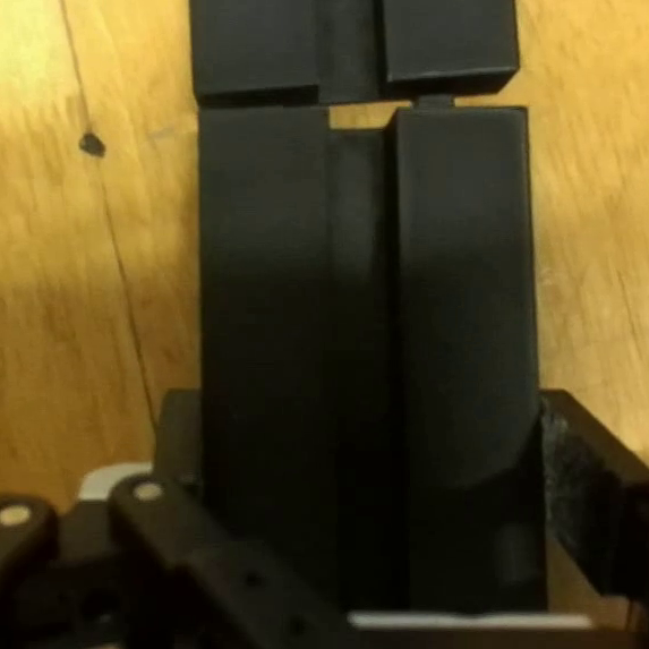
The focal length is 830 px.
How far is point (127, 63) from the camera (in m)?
0.181
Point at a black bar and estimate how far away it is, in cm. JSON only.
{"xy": [464, 216], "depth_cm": 15.1}
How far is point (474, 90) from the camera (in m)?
0.163
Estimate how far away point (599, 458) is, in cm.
13.4
